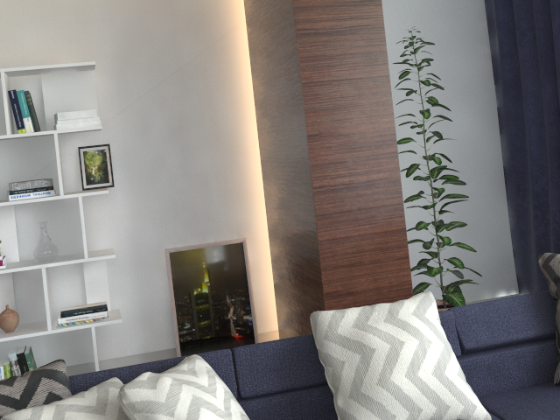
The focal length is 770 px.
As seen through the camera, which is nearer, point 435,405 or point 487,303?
point 435,405

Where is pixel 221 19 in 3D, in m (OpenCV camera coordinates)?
(-0.36, -1.17, 4.69)

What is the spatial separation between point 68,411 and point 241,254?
2561 millimetres

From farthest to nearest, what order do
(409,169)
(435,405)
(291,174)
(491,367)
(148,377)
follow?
(409,169) → (291,174) → (491,367) → (435,405) → (148,377)

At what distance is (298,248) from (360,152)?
2.15ft

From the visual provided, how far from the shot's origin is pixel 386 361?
99.8 inches

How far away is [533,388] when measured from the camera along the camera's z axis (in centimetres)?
285

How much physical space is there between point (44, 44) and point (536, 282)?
132 inches

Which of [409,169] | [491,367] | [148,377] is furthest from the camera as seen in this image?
[409,169]

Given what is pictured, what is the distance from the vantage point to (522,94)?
469 cm

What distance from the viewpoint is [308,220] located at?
12.6ft

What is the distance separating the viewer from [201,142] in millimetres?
4708

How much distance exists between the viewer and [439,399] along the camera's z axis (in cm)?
252

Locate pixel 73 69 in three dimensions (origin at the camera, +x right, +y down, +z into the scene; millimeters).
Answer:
(-1179, -798, 4343)

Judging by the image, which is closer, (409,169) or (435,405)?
(435,405)

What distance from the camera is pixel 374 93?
3.74m

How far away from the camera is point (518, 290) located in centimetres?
518

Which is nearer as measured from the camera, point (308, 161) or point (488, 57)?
point (308, 161)

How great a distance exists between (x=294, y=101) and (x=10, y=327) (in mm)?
1996

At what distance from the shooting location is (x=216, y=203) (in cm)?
476

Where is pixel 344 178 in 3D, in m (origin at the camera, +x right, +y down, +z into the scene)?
(0.31, -0.15, 3.72)

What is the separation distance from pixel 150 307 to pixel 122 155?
92 cm

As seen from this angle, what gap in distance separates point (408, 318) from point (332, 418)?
16.9 inches
